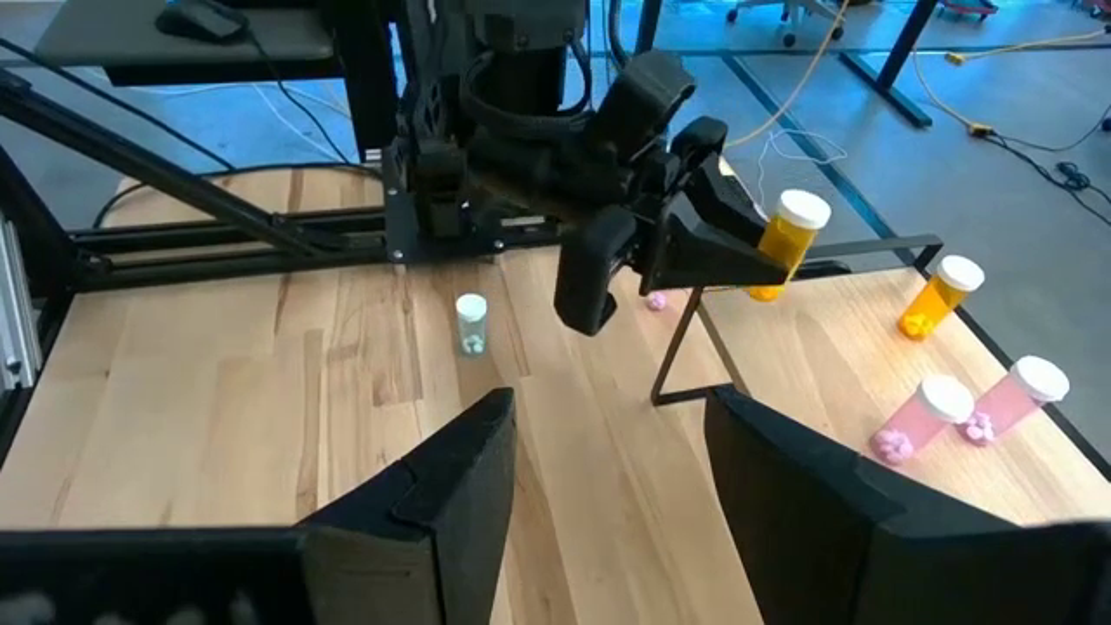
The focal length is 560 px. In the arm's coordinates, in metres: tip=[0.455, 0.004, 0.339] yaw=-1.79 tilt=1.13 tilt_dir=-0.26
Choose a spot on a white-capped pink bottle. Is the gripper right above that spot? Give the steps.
White-capped pink bottle: at (1032, 384)
Spot straight below the gripper: below the image
Gap right in the image ≈ 0.259 m
Gap up in the image ≈ 0.121 m
Image right, in the arm's axes = (cos(yaw), sin(yaw)) = (cos(-1.79), sin(-1.79)) = (-0.217, -0.976)
Image up, in the arm's axes = (-sin(yaw), cos(yaw)) = (0.976, -0.217)
Move = gap right × image right + gap up × image up = 0.259 × (-0.217, -0.976) + 0.121 × (0.976, -0.217) = (0.062, -0.279) m
Goal = tip + move = (0.455, 0.004) + (0.062, -0.279) = (0.517, -0.275) m
Distance to move = √(0.062² + (-0.279)²) = 0.286 m
Lined up (within 0.02 m)? 0.286 ≥ 0.02, so no
